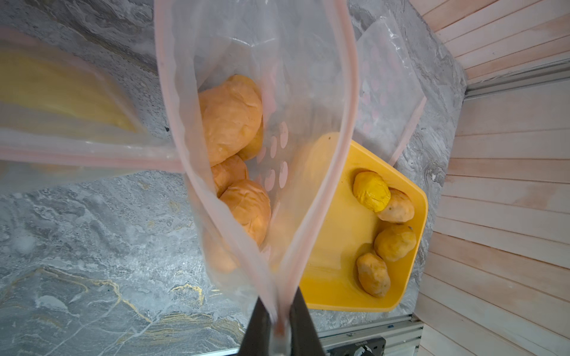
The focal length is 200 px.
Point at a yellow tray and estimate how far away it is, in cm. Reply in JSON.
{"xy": [331, 288], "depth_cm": 37.9}
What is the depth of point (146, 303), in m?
0.260
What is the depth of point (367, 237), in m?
0.450
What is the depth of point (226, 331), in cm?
31.7
